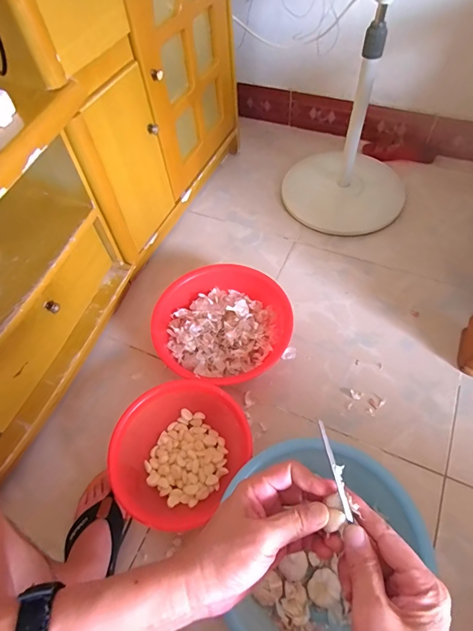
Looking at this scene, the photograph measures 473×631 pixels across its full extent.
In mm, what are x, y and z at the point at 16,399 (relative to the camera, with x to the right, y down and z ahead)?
(-434, 166, 740)

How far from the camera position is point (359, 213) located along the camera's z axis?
1.126 metres

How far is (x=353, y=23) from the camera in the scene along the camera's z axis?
1085 mm

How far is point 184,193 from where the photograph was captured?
1.075m

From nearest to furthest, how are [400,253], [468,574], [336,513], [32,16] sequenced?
[336,513]
[32,16]
[468,574]
[400,253]

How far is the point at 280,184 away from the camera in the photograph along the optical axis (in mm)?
1212

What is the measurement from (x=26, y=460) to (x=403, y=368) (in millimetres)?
859

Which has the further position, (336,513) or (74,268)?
(74,268)

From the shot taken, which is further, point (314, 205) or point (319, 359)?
point (314, 205)

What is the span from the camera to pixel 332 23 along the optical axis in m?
1.103

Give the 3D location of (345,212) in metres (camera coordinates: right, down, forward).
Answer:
(0.327, -0.308, 1.129)

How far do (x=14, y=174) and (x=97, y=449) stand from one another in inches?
22.47

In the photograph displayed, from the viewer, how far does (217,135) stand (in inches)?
44.94

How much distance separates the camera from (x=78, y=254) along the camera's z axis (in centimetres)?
80.2

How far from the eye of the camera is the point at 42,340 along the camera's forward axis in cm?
76.8

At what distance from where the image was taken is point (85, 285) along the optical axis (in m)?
0.871

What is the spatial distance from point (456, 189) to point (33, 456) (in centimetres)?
137.3

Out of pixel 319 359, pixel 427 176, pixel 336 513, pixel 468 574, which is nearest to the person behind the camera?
pixel 336 513

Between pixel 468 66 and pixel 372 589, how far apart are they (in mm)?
1348

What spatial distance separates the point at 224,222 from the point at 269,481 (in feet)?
3.127

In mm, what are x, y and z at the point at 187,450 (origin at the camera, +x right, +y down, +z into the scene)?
(-100, 277, 774)

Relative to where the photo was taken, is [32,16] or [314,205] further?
[314,205]

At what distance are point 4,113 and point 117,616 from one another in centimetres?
67.1
